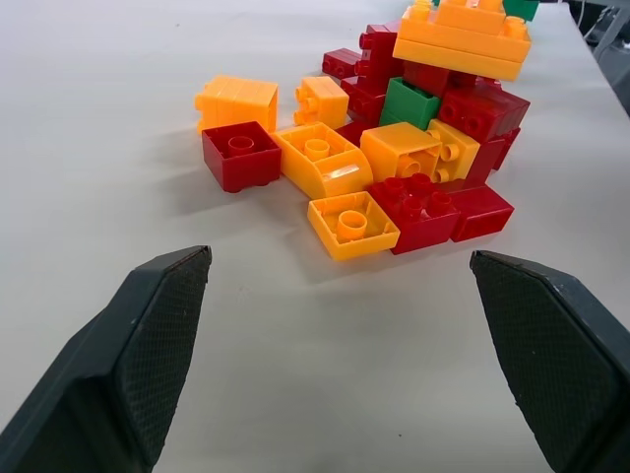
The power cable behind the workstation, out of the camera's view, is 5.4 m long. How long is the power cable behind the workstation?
5.4 m

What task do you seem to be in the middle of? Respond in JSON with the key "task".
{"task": "picking up toy bricks from a pile"}

I want the one farther from the camera, point (505, 139) or point (334, 176).
Point (505, 139)

Check whether the distance from the camera to point (419, 147) is below 0.3 metres. Return a boolean.
True

Guess how far point (481, 261) is from the lens.
0.101 metres

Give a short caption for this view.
Pile of colorful toy bricks on a table

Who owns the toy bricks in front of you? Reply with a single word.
Unknown

I'm trying to tell which is farther from the camera, point (539, 416) or the green block @ (412, 101).
The green block @ (412, 101)

